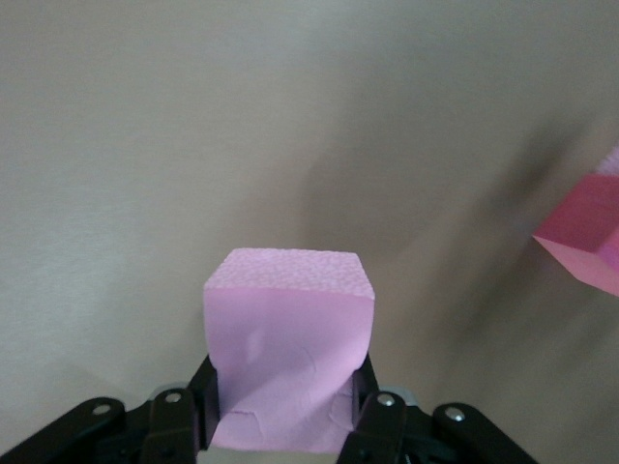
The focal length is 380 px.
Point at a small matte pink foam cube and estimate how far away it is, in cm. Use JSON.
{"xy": [288, 313], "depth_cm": 12.9}
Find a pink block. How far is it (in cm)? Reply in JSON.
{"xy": [578, 232], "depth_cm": 24.9}
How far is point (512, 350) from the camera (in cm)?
30.6
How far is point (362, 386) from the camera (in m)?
0.127
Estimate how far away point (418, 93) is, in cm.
24.6
